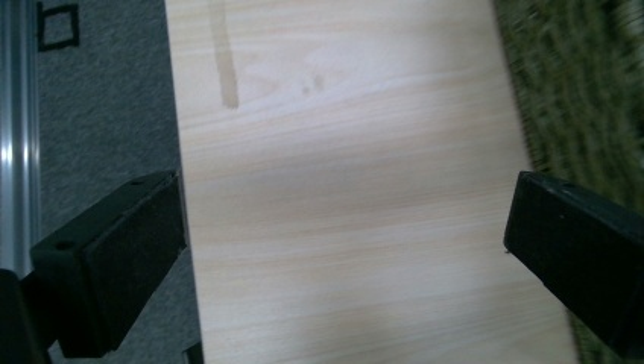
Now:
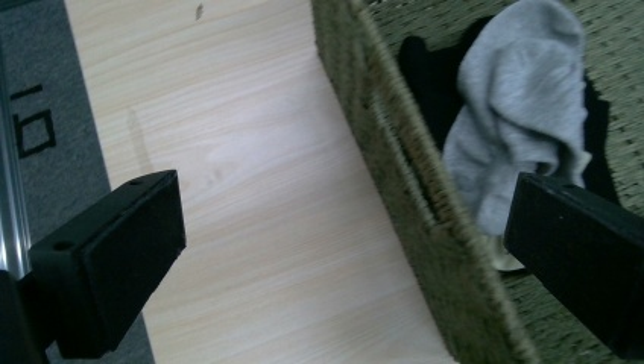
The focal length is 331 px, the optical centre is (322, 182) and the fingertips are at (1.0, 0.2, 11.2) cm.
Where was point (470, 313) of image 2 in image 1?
out of view
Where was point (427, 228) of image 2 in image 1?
out of view
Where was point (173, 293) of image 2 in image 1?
[235, 224]
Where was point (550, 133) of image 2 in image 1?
out of view
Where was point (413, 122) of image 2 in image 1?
out of view
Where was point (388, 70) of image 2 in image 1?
out of view
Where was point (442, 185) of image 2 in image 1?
out of view
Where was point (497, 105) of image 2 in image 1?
out of view
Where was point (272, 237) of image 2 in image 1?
[377, 178]
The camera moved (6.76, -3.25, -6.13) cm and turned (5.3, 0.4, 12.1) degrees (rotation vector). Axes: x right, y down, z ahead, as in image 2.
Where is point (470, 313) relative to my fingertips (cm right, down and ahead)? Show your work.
Match in image 1: out of view, so can't triangulate
Depth ≈ 15.3 cm
Right of the camera = (x - centre x) × depth / focal length = (470 - 322) × 15.3 / 331 = 6.8 cm
Down from the camera = (y - centre y) × depth / focal length = (313 - 182) × 15.3 / 331 = 6.1 cm
From the fingertips = (right, down, depth) - fingertips = (6.8, 6.1, 15.3) - (1.0, 0.2, 11.2) = (5.8, 5.9, 4.1) cm
Would closing now pinch that exact spot? no
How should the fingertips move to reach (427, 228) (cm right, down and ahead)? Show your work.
Match in image 1: out of view, so can't triangulate
Depth ≈ 17.0 cm
Right of the camera = (x - centre x) × depth / focal length = (427 - 322) × 17.0 / 331 = 5.4 cm
Down from the camera = (y - centre y) × depth / focal length = (228 - 182) × 17.0 / 331 = 2.4 cm
From the fingertips = (right, down, depth) - fingertips = (5.4, 2.4, 17.0) - (1.0, 0.2, 11.2) = (4.4, 2.2, 5.8) cm
Would closing now pinch that exact spot? no
